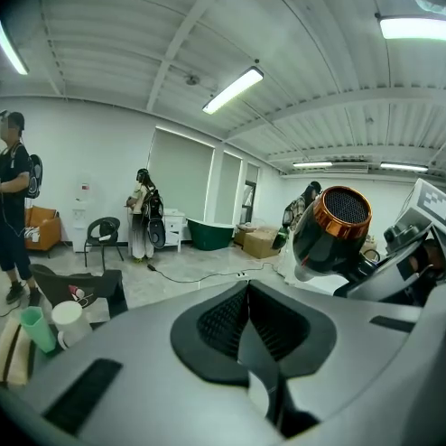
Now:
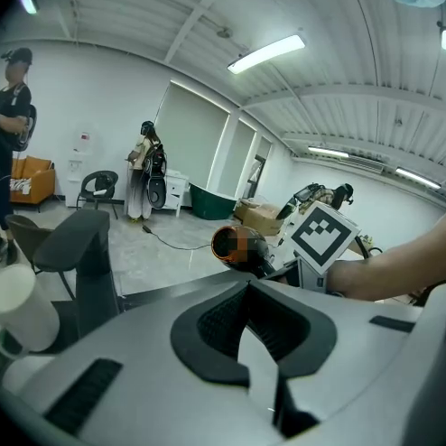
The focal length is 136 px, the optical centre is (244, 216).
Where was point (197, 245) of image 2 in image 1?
[200, 276]
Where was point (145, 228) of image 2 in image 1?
[150, 267]
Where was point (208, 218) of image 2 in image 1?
[208, 249]
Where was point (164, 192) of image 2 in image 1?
[164, 232]
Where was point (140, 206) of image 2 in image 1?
[143, 247]
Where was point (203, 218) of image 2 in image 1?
[204, 249]
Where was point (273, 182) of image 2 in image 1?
[267, 203]
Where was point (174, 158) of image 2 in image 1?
[169, 197]
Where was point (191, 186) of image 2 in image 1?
[189, 221]
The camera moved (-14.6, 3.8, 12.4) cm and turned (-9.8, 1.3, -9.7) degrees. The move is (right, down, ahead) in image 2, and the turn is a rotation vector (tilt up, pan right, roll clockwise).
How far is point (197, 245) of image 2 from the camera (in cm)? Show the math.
In image 1: (200, 276)
Lens distortion: too large to triangulate
Depth by eye ≈ 178.7 cm
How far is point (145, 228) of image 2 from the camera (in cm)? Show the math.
In image 1: (150, 267)
Lens distortion: too large to triangulate
Depth by eye ≈ 164.5 cm
